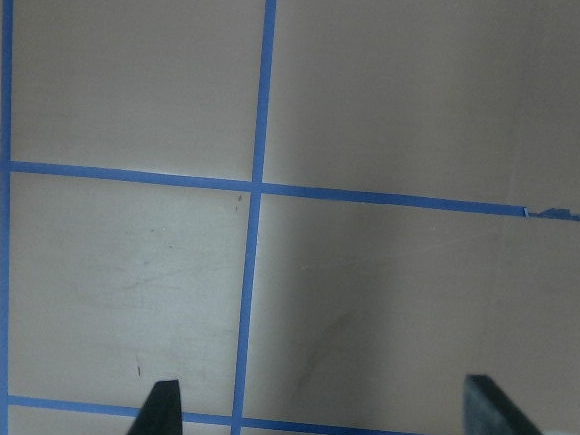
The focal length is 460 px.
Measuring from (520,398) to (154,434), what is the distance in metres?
0.452

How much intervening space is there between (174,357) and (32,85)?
0.292 metres

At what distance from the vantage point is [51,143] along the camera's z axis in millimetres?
432

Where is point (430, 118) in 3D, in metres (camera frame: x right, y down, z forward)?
(0.129, -0.091, 0.426)

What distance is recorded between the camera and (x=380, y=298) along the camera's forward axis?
449 millimetres

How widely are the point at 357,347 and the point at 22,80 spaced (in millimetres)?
406

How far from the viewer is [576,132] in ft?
1.400

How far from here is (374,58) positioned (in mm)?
419

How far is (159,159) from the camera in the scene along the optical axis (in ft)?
1.421

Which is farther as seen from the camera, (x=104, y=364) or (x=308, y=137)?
(x=104, y=364)

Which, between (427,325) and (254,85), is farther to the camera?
(427,325)

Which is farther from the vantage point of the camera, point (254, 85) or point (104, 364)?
point (104, 364)

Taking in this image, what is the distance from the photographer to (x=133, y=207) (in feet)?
1.443

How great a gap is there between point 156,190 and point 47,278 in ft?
0.461

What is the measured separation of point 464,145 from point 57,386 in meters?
0.464

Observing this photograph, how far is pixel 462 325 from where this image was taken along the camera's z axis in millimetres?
452

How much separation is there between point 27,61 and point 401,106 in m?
0.346

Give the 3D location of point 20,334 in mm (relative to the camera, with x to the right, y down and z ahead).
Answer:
(-270, 117, 457)

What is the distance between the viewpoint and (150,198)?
0.438 m

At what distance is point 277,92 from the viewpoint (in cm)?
42.4

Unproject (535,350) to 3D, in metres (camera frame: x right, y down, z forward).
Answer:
(0.241, 0.131, 0.455)
